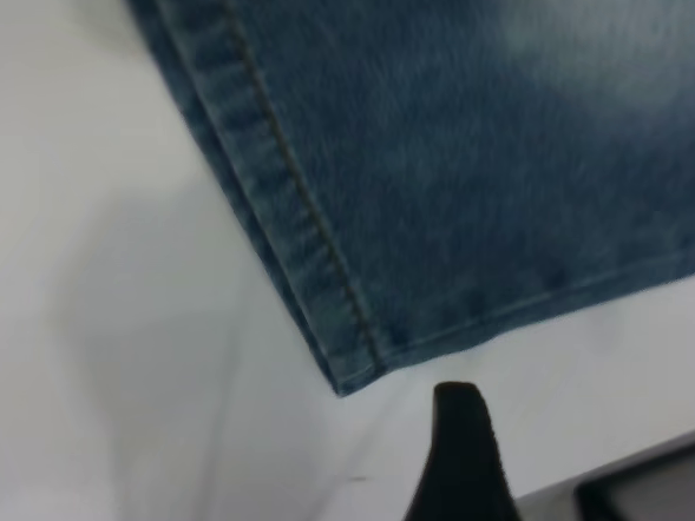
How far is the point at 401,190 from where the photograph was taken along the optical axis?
24.6cm

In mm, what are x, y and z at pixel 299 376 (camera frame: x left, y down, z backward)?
(18, 42, -263)

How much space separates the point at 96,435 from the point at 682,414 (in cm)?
22.9

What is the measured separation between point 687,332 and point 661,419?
3.7 centimetres

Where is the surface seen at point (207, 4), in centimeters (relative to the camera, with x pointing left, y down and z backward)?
(4.2, -7.7, -22.1)

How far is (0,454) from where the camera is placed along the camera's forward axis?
25.2 centimetres

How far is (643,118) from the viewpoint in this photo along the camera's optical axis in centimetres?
25.6

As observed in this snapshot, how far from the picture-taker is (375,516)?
27.9 centimetres

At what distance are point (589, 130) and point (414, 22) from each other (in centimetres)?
7.3

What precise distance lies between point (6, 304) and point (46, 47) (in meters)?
0.083

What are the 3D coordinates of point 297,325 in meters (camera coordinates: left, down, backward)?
(0.017, 0.023, -0.255)

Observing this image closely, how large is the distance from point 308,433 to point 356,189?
9.4cm

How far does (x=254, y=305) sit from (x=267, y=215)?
0.113 ft

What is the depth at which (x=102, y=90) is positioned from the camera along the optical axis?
23.0cm

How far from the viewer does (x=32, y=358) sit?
246 millimetres

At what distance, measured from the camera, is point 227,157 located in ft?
0.770

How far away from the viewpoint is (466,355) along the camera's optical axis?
0.893ft

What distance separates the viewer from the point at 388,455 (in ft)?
0.904
